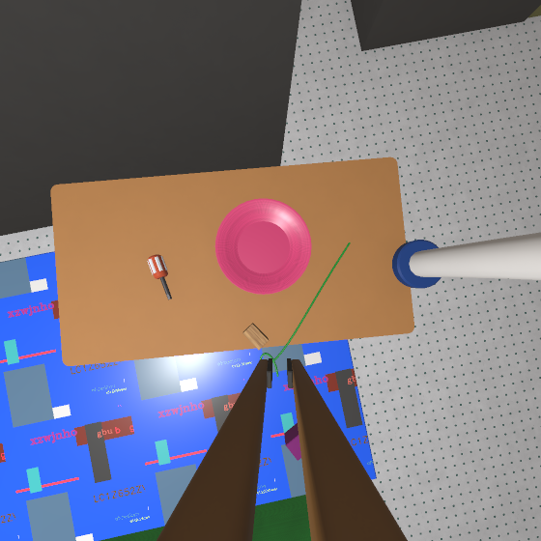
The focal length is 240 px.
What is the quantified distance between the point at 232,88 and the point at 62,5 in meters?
0.28

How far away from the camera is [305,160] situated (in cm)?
108.4

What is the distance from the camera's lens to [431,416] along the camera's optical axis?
1.06 meters

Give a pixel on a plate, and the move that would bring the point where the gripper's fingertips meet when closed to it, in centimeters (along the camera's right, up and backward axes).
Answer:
(263, 246), offset (-1.9, 10.0, -30.9)

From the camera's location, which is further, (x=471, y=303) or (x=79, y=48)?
(x=471, y=303)

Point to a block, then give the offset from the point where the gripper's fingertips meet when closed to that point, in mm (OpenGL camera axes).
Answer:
(255, 336), offset (-33, -64, -295)

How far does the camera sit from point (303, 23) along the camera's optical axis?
1.10 m

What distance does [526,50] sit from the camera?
111.5 centimetres

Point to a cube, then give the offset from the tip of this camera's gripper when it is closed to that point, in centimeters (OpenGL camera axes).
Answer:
(293,441), offset (3.4, -23.9, -27.2)

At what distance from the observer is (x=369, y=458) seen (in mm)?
447

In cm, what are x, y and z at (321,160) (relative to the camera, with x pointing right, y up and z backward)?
(22.9, 49.6, -108.5)

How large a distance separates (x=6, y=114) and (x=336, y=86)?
1161 mm

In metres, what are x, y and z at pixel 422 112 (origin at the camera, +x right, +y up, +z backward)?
(0.697, 0.723, -1.099)

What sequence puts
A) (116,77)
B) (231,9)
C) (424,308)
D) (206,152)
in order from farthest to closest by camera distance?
(424,308)
(206,152)
(116,77)
(231,9)

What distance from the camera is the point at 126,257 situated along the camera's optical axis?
449 millimetres

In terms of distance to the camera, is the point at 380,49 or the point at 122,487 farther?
the point at 380,49

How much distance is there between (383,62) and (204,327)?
140.1cm

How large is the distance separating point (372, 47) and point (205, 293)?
136.5 centimetres

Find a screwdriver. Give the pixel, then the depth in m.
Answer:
(159,270), 0.425 m

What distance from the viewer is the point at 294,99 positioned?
1090 millimetres

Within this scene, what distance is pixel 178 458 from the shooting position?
44.1 cm
